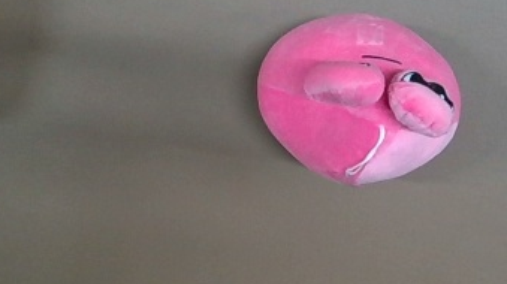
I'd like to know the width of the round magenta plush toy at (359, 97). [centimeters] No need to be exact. Approximately 17 centimeters
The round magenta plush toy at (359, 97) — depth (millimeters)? Approximately 425 millimeters
